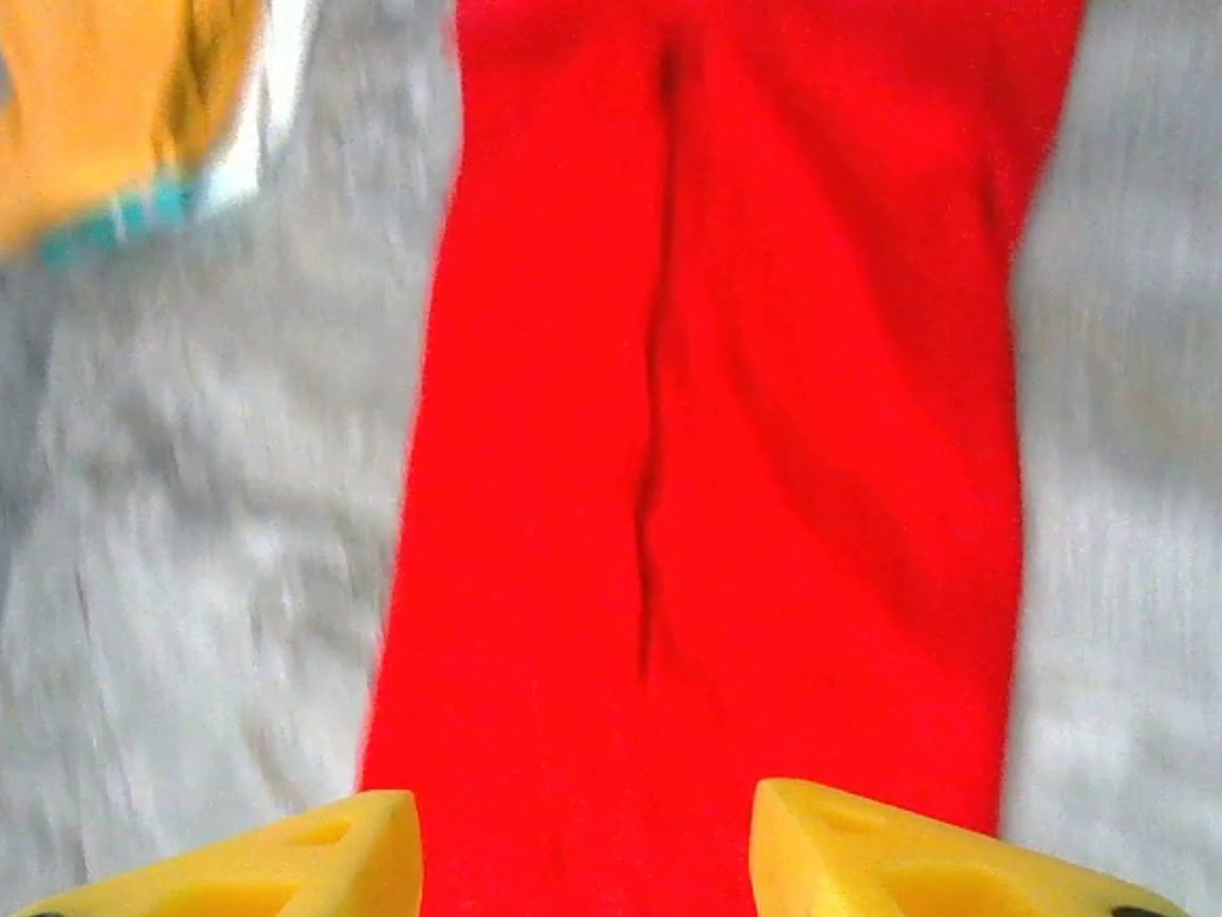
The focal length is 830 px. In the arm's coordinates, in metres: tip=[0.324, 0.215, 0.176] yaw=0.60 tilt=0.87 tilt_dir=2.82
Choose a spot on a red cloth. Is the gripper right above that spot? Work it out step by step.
Red cloth: pixel (713, 531)
Spot straight below the gripper: (934, 741)
Offset right in the image: about -0.059 m
Offset up in the image: about 0.063 m
Image right, in the arm's axes = (cos(yaw), sin(yaw)) = (cos(0.60), sin(0.60)) = (0.825, 0.565)
Image up, in the arm's axes = (-sin(yaw), cos(yaw)) = (-0.565, 0.825)
Move = offset right * image right + offset up * image up = -0.059 * (0.825, 0.565) + 0.063 * (-0.565, 0.825) = (-0.084, 0.019) m
Goal = tip + move = (0.324, 0.215) + (-0.084, 0.019) = (0.240, 0.234) m
Length of the move = sqrt((-0.084)^2 + 0.019^2) = 0.086 m
Lined up (within 0.02 m)? 0.086 >= 0.02, so no
